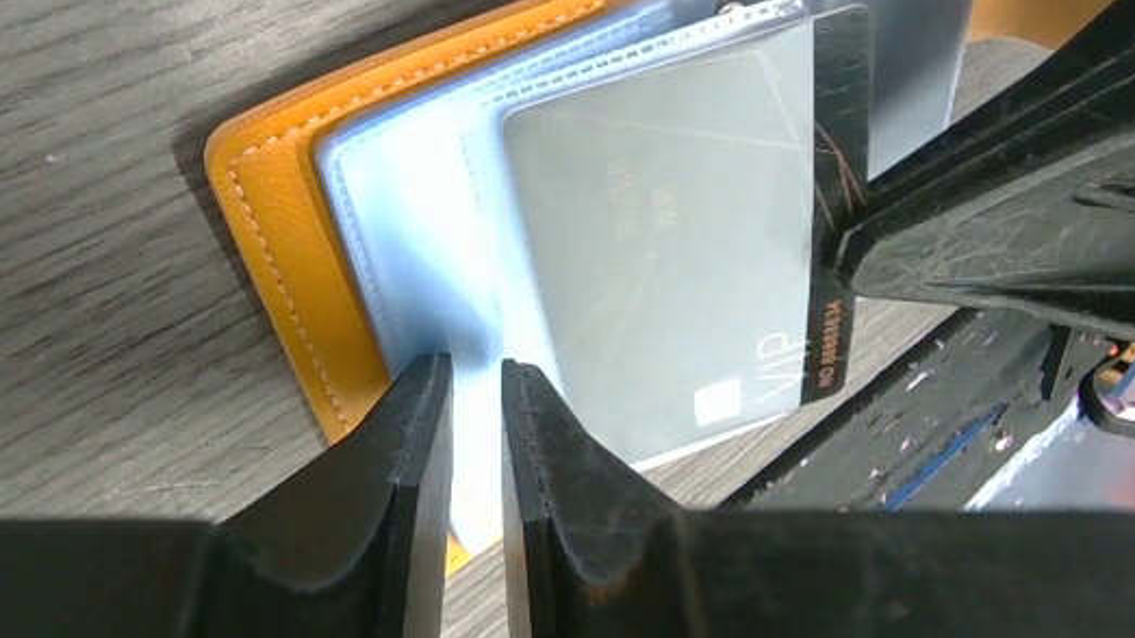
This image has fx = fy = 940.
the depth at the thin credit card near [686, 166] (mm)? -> 143 mm
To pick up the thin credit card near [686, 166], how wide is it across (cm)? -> 5.4 cm
